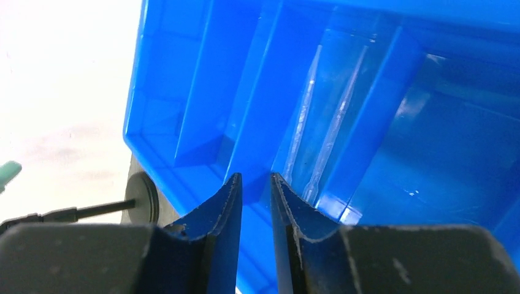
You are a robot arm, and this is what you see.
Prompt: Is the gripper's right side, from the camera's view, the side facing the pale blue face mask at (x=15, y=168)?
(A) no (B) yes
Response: A

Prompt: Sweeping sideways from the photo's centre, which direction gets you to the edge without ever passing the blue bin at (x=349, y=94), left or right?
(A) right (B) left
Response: B

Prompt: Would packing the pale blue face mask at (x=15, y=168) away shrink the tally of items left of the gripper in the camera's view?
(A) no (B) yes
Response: B

